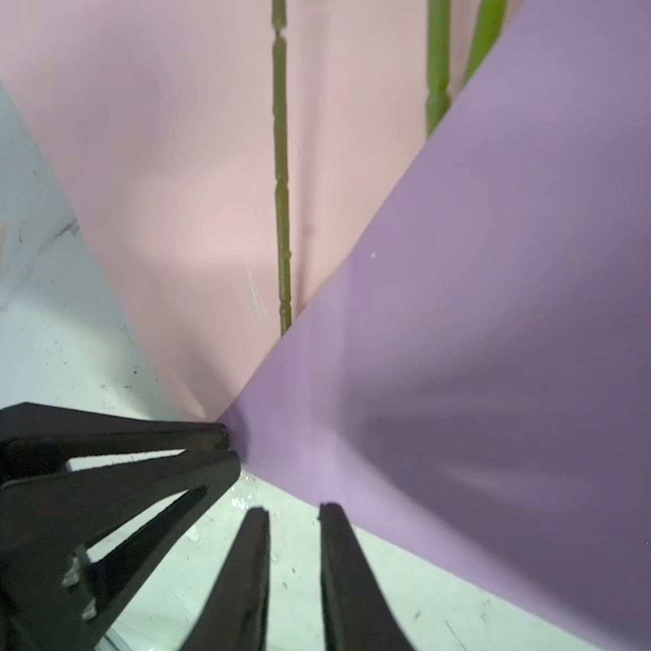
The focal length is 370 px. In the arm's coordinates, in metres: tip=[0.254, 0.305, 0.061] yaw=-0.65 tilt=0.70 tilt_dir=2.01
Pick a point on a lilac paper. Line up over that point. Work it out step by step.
Lilac paper: pixel (548, 416)
Going straight down, the gripper lands at: (355, 454)
Offset right in the image ≈ 0.052 m
Offset up in the image ≈ 0.027 m
Image right, in the arm's axes = (cos(yaw), sin(yaw)) = (cos(-0.65), sin(-0.65)) = (0.796, -0.605)
Image up, in the arm's axes = (-sin(yaw), cos(yaw)) = (0.605, 0.796)
Move = offset right × image right + offset up × image up = 0.052 × (0.796, -0.605) + 0.027 × (0.605, 0.796) = (0.058, -0.010) m
Target = tip + move = (0.254, 0.305) + (0.058, -0.010) = (0.312, 0.295) m
Length of the move = √(0.058² + (-0.010)²) = 0.059 m
Lined up to begin with (within 0.02 m)? 0.059 ≥ 0.02, so no
